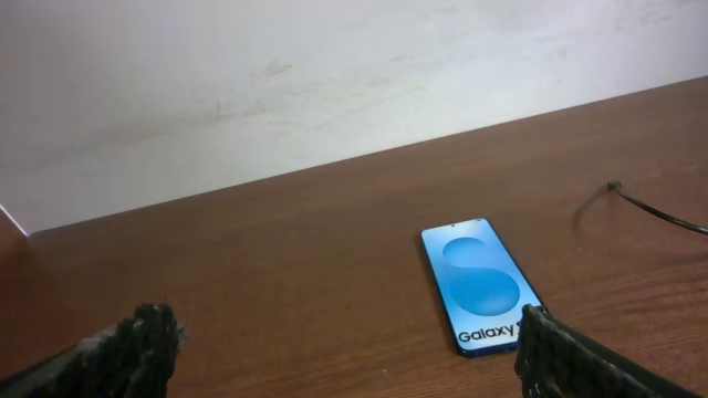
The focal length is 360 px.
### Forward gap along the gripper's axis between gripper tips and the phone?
173 mm

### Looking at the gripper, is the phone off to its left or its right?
Right

